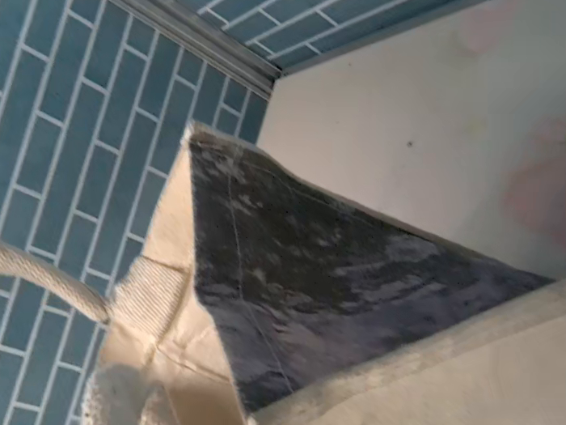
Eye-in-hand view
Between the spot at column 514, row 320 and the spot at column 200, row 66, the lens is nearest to the spot at column 514, row 320.
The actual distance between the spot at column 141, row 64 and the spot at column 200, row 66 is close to 9.4 centimeters.
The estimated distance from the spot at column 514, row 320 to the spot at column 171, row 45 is 70.2 centimeters.
